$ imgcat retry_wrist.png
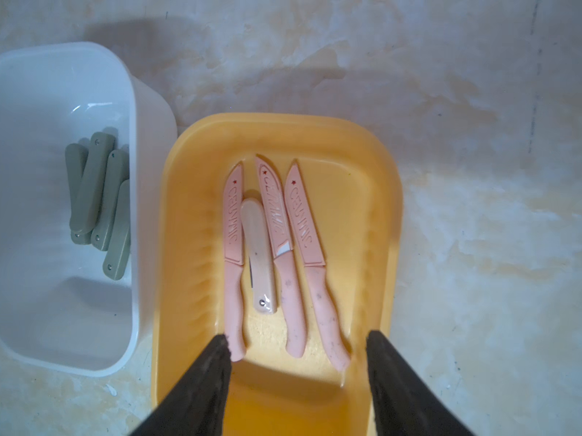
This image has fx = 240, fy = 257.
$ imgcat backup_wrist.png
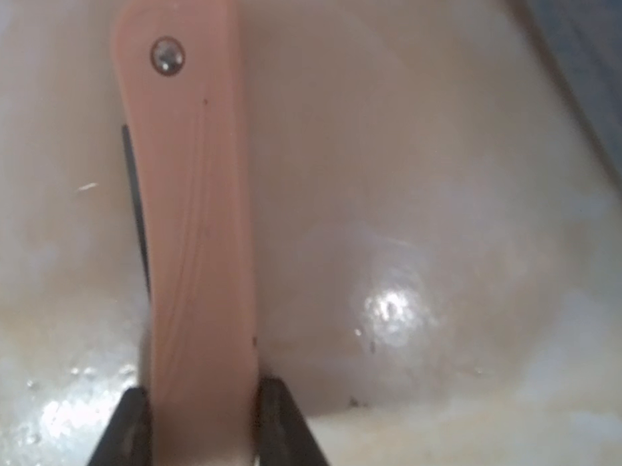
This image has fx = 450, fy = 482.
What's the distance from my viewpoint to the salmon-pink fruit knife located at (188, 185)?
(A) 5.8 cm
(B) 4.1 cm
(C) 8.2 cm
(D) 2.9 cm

C

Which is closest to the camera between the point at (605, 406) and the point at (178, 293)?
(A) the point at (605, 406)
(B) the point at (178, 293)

B

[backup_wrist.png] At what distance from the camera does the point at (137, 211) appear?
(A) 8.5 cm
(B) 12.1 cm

A

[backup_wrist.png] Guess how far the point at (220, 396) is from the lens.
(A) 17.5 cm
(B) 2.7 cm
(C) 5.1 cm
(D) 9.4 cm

D

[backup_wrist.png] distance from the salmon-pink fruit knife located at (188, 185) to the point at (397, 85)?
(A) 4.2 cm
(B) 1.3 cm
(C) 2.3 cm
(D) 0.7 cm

A

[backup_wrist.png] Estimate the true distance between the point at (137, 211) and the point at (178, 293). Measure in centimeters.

1.7 cm

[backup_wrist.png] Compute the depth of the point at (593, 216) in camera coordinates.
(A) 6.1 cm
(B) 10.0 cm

B

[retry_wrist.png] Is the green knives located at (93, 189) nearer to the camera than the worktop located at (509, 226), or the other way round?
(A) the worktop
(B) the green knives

A

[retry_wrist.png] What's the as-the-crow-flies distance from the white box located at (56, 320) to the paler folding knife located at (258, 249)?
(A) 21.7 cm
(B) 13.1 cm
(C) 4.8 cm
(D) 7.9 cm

A

